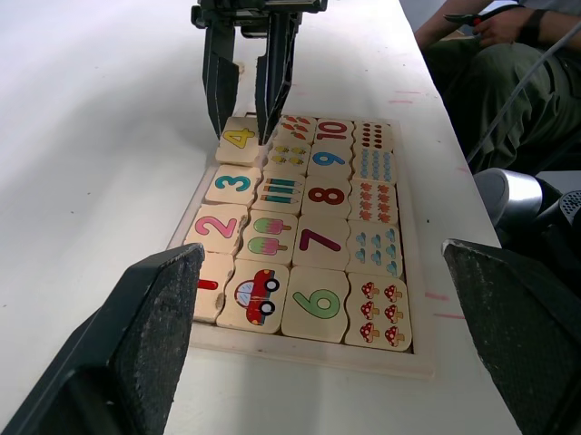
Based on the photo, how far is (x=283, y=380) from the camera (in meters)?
0.142

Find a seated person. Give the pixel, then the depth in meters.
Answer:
(508, 62), 0.718 meters

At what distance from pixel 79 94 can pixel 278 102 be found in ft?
0.639

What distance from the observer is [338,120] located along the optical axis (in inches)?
11.01

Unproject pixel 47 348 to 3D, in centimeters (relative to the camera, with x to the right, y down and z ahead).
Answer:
(-10.1, 5.5, 14.7)

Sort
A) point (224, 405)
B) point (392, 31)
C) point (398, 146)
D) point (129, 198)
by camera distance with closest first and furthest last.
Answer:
point (224, 405) → point (129, 198) → point (398, 146) → point (392, 31)

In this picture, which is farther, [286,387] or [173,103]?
[173,103]

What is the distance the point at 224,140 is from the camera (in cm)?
23.4

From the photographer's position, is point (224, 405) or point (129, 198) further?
point (129, 198)

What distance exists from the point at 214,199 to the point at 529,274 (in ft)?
0.557

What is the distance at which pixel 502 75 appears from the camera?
71.0 cm

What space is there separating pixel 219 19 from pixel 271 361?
0.198 metres

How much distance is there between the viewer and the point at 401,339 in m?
0.154

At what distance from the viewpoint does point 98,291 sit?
0.167 metres

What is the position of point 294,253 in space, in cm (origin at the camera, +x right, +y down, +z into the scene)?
(0.2, 1.9, 18.5)

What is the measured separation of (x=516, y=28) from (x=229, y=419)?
102.5 centimetres

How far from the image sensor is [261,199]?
212mm

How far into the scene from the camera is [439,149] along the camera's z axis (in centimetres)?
26.4
